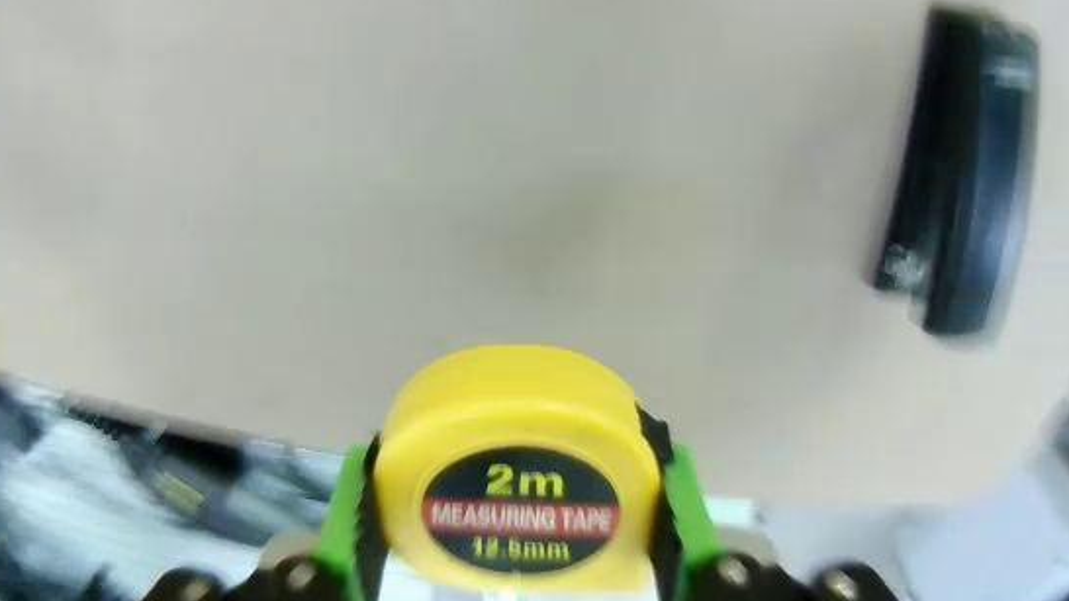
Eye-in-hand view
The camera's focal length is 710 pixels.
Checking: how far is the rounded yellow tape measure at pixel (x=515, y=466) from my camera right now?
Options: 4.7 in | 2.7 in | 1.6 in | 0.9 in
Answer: 4.7 in
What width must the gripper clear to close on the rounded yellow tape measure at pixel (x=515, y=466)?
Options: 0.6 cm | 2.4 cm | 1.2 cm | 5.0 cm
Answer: 5.0 cm
